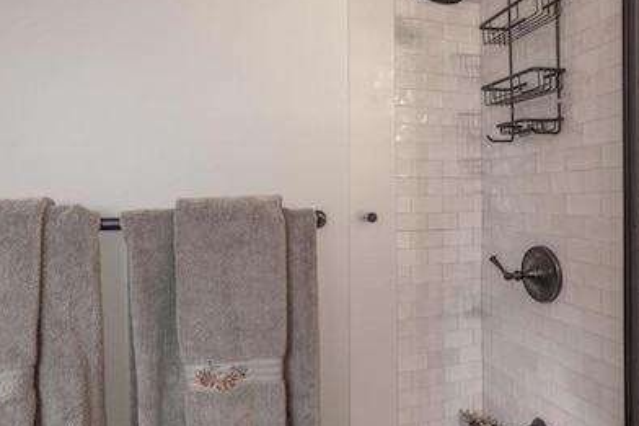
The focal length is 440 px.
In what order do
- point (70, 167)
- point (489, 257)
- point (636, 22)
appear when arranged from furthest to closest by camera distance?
point (489, 257), point (636, 22), point (70, 167)

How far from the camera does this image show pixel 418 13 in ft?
5.71

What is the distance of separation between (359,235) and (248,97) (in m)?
0.34

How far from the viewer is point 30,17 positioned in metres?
0.81

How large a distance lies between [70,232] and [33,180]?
16 centimetres

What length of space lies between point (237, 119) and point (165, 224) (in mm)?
238

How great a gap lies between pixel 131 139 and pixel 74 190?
0.42 ft

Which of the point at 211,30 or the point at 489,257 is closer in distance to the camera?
the point at 211,30

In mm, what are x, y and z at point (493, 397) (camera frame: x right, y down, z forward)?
(738, 778, 1794)

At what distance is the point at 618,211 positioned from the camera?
3.70 feet

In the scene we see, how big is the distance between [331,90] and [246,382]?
0.56 meters

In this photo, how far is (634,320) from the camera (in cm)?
105

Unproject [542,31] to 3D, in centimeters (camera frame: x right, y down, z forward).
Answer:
(79, -64, 147)

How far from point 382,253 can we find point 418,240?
96 centimetres

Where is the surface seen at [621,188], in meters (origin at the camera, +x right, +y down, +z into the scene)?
(0.83, -0.07, 1.11)

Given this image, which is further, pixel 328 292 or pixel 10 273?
pixel 328 292

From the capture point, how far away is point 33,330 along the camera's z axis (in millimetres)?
693

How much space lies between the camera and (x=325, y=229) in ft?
2.93

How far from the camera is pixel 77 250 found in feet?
2.40

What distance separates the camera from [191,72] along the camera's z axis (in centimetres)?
85

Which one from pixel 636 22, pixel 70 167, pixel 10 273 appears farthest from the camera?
pixel 636 22

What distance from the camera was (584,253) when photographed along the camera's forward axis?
1.30m

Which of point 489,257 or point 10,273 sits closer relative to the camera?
point 10,273
